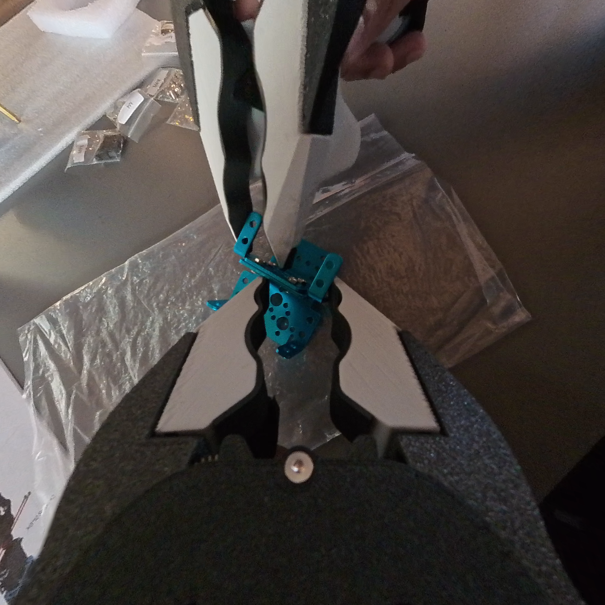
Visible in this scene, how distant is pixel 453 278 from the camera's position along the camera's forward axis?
0.147 meters

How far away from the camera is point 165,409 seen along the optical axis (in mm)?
67

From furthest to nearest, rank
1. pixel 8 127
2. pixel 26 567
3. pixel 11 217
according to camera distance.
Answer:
pixel 8 127 > pixel 11 217 > pixel 26 567

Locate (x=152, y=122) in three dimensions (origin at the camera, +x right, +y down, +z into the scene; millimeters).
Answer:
(-138, -166, 233)

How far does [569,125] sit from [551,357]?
0.148 metres

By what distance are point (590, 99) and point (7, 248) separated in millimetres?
452

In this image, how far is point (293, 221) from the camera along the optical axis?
0.115m

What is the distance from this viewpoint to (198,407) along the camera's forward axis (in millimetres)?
67

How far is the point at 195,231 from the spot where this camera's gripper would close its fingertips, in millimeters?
96

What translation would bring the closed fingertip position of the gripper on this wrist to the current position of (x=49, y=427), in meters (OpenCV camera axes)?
(-0.167, 0.097, 0.015)

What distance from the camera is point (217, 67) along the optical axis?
105mm

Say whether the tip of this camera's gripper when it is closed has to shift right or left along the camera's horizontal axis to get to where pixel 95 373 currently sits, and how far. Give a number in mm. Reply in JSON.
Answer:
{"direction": "left", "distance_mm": 140}

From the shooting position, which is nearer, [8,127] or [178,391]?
[178,391]

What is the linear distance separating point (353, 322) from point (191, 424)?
0.063 meters

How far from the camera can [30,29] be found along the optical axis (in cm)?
31.3

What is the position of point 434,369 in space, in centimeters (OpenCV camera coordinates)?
(4.1, 2.1, 7.9)

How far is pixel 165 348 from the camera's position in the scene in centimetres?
16.8

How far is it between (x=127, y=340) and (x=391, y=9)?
229 mm

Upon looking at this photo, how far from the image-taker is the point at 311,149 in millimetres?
94

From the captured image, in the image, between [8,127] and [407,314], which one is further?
[8,127]

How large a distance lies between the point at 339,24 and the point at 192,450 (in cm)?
11.9

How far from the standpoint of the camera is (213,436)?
2.46 inches

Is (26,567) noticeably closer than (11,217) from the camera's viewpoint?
Yes

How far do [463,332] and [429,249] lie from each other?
5.2cm

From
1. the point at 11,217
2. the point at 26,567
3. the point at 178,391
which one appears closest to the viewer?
the point at 178,391

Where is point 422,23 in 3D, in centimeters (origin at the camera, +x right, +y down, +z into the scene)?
(6.0, -14.1, 12.8)

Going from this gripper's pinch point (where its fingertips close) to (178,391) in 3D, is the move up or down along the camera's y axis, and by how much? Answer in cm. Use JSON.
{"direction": "down", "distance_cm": 3.9}
